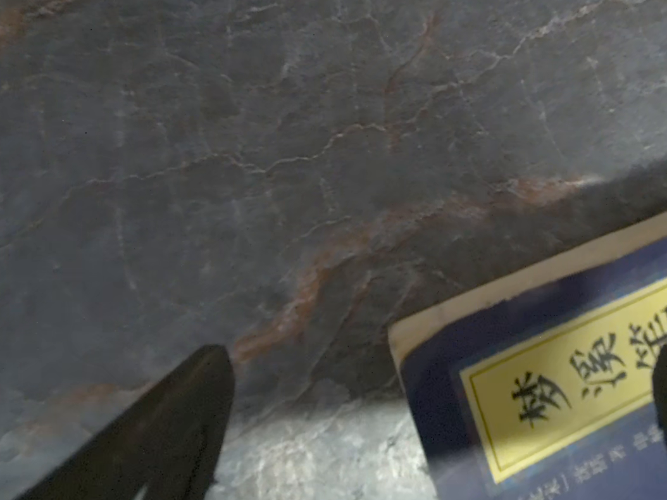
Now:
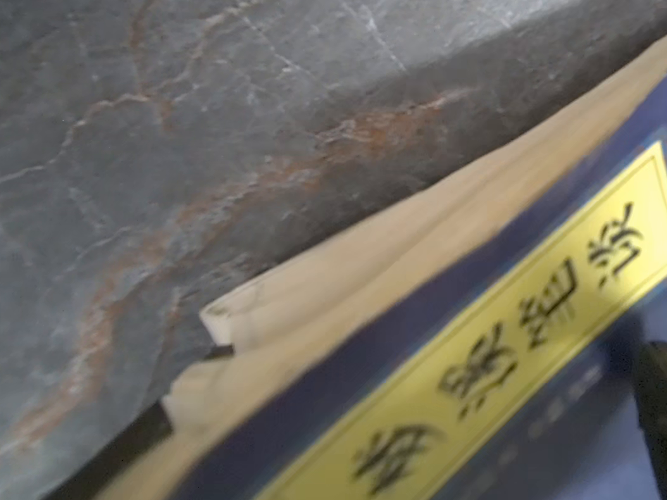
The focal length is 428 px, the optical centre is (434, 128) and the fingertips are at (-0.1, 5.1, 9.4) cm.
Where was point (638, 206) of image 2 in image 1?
out of view
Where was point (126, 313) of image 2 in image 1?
[331, 280]
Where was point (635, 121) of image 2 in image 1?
out of view
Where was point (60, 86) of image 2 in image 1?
[334, 107]
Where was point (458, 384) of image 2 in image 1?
[582, 367]
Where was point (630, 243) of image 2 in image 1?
out of view
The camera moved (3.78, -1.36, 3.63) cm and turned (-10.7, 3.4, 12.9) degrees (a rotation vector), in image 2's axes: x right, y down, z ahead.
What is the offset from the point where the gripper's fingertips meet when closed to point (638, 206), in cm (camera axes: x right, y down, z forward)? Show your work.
Same point in image 1: out of view, so can't triangulate
Depth by eye ~ 9.0 cm
Right of the camera = (x - centre x) * depth / focal length = (638 - 434) * 9.0 / 428 = 4.3 cm
Down from the camera = (y - centre y) * depth / focal length = (206 - 128) * 9.0 / 428 = 1.6 cm
Offset = (right, down, depth) - fingertips = (4.3, 1.6, 9.0) - (-0.1, 5.1, 9.4) = (4.4, -3.5, -0.4) cm
Is that point where the fingertips would close? no
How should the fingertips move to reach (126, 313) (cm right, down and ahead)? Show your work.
Same point in image 1: (331, 280)
Lens distortion: small
Without the rotation = (331, 280) rotated by (10.7, -3.4, -12.9) degrees = (337, 218)
Parallax in x = 337 - 126 = 211 px
Pixels from centre = 337 - 434 = -97 px
Depth = (focal length * move right - pixels from centre * move ahead) / parallax = (428 * 3.78 - (-97) * 3.63) / 211 = (1617.84 - (-352.11)) / 211 = 1969.95 / 211 = 9.3 cm
Right of the camera ~ -6.8 cm
Down from the camera ~ 3.8 cm
Offset = (right, down, depth) - fingertips = (-6.8, 3.8, 9.3) - (-0.1, 5.1, 9.4) = (-6.7, -1.3, -0.1) cm
Is that point where the fingertips would close? no
